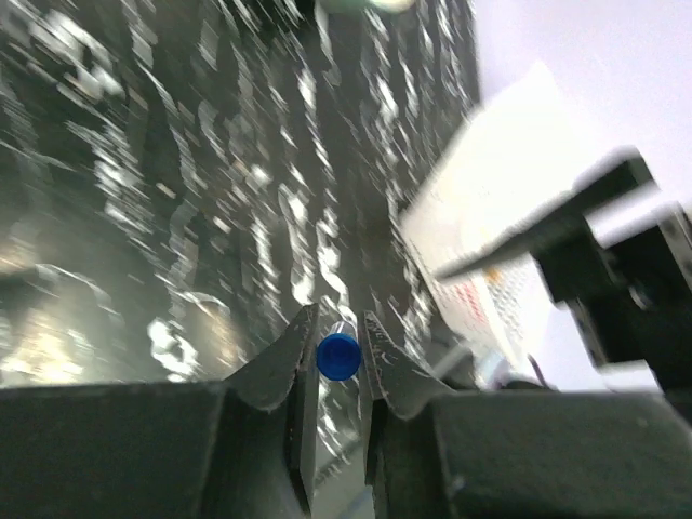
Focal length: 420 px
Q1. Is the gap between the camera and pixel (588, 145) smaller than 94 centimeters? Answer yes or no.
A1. Yes.

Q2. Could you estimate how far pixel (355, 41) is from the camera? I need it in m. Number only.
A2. 0.434

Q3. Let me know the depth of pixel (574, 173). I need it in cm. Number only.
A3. 67.6

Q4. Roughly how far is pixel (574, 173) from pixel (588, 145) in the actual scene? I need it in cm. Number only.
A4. 4.7

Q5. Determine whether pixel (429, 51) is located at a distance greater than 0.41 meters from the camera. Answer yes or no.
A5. Yes.

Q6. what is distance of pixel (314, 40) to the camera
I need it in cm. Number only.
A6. 39.1

